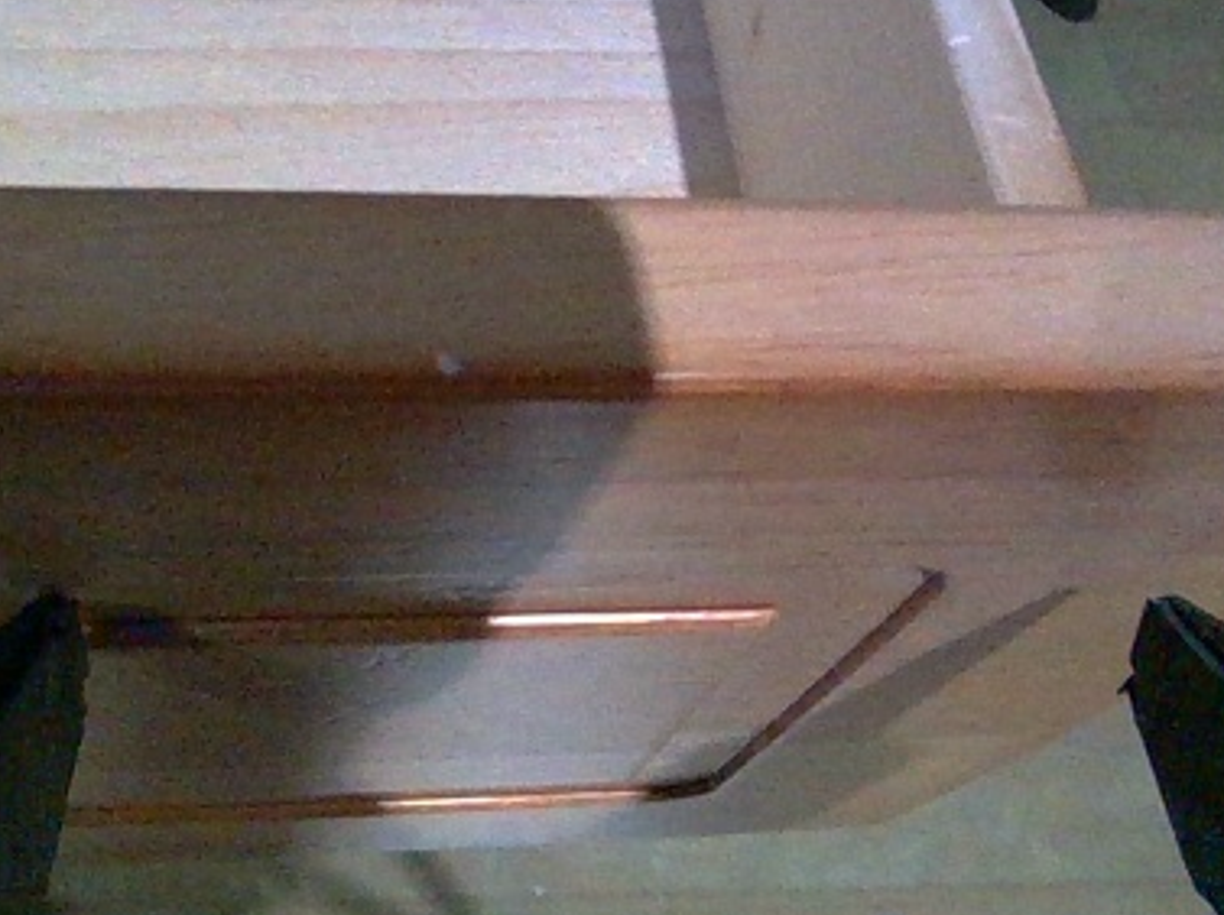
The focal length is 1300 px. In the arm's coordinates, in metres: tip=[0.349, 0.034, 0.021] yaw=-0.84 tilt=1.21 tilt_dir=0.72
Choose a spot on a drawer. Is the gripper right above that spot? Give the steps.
Drawer: pixel (433, 504)
Spot straight below the gripper: (595, 645)
Error right in the image ≈ -0.014 m
Error up in the image ≈ 0.001 m
Image right, in the arm's axes = (cos(yaw), sin(yaw)) = (cos(-0.84), sin(-0.84)) = (0.667, -0.745)
Image up, in the arm's axes = (-sin(yaw), cos(yaw)) = (0.745, 0.667)
Move = error right * image right + error up * image up = -0.014 * (0.667, -0.745) + 0.001 * (0.745, 0.667) = (-0.009, 0.011) m
New position = tip + move = (0.349, 0.034) + (-0.009, 0.011) = (0.340, 0.045) m
Distance to move = sqrt((-0.009)^2 + 0.011^2) = 0.014 m
Lined up (within 0.02 m)? 0.014 < 0.02, so yes
